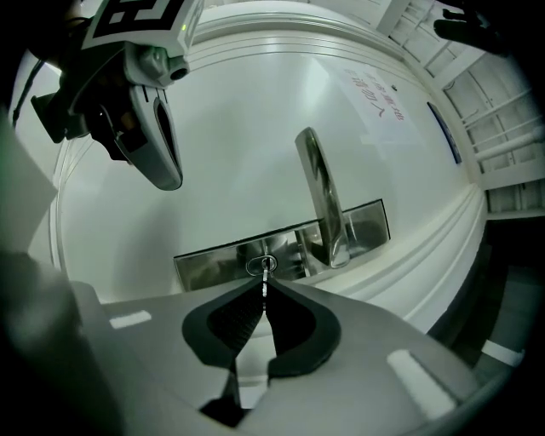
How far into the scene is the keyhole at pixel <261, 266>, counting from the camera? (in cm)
about 15.1 centimetres
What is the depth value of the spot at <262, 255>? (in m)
about 0.153 metres
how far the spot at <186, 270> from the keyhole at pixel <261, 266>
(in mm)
about 109 millimetres
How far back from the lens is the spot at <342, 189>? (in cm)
about 17.1 centimetres
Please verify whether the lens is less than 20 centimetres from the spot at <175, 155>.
yes
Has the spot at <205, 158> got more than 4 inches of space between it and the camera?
yes
